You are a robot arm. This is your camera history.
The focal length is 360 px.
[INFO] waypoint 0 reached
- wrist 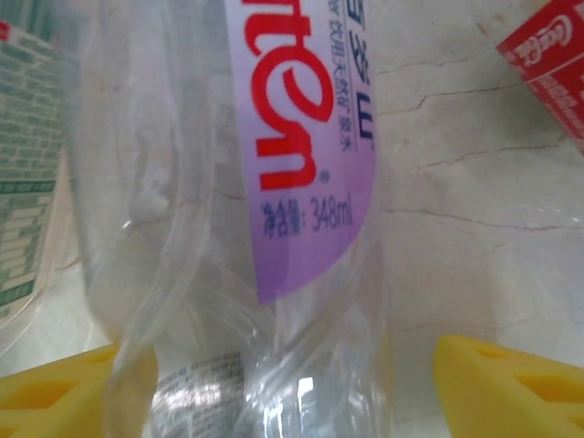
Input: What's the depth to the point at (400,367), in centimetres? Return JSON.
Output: {"answer_cm": 9.6}
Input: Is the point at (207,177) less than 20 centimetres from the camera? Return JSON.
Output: {"answer": true}
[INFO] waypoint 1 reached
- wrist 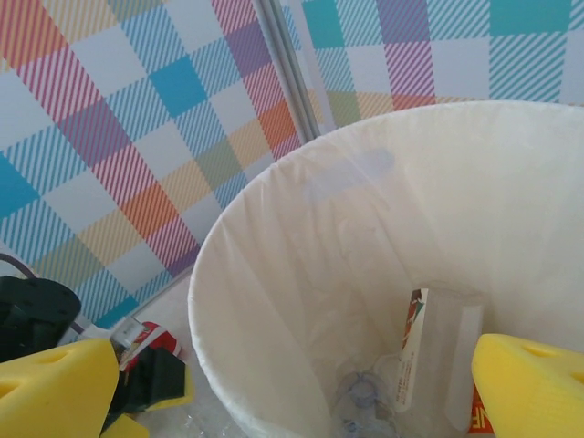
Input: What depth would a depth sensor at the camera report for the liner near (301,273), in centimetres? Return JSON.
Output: {"answer_cm": 32.6}
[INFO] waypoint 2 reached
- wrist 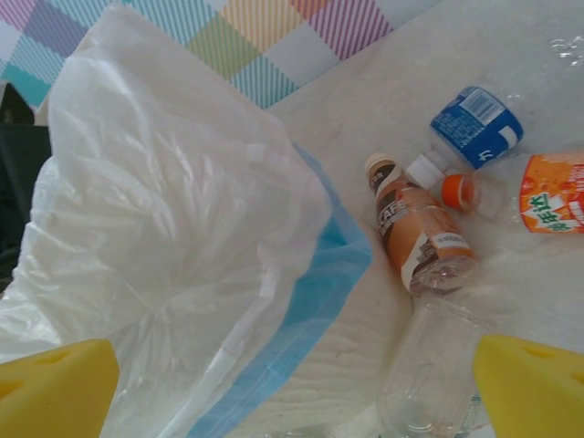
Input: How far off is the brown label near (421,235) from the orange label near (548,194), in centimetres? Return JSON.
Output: {"answer_cm": 8.8}
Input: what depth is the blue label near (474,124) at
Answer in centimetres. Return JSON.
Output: {"answer_cm": 28.8}
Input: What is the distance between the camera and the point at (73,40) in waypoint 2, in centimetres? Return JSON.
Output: {"answer_cm": 55.5}
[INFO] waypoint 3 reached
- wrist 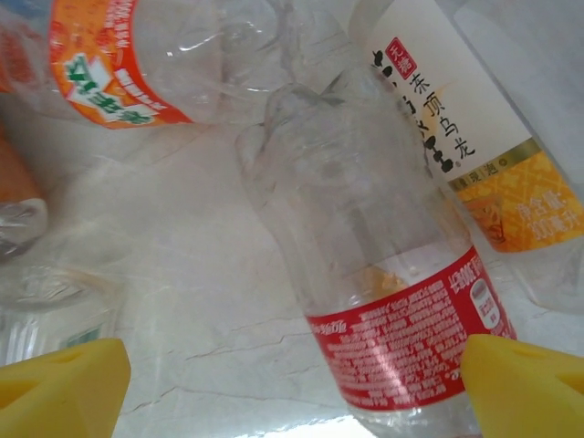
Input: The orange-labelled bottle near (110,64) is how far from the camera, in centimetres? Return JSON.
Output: {"answer_cm": 12.1}
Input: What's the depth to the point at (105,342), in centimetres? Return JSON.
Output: {"answer_cm": 8.6}
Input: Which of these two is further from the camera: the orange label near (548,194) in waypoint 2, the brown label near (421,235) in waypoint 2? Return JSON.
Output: {"answer": "brown label"}
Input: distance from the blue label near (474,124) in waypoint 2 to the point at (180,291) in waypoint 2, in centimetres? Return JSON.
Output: {"answer_cm": 26.9}
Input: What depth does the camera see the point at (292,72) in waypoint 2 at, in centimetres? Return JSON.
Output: {"answer_cm": 58.1}
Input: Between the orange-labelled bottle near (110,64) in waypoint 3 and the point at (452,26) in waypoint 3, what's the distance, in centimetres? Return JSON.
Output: {"answer_cm": 10.9}
